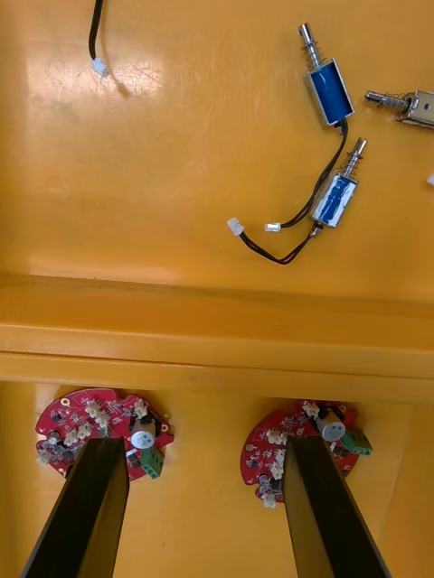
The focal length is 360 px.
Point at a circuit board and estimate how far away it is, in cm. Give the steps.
Position in the image: (63, 416)
Edges: (36, 430), (172, 436)
Span in pixels = √((172 - 36)² + (436 - 430)²) = 136 px
Actual span ≈ 9.5 cm
Distance from the camera = focal length × actual span / span in pixels = 360 × 9.5 / 136 = 25.1 cm
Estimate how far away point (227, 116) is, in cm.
20.2
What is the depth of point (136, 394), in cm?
24.4
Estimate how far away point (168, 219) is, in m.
0.22
